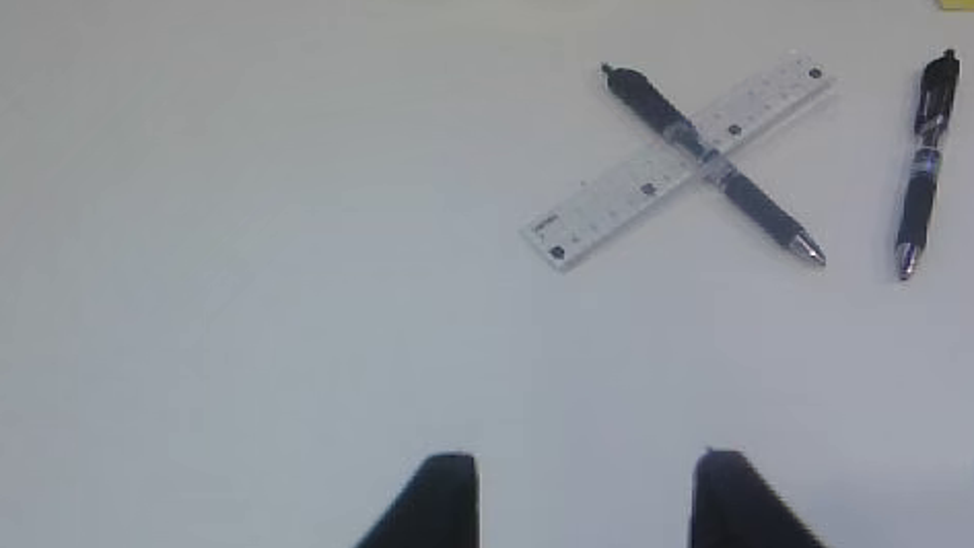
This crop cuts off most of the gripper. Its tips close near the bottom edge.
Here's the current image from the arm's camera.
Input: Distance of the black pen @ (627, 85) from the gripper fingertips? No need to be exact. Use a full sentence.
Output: Right now, the black pen @ (627, 85) is 0.37m from the gripper tips.
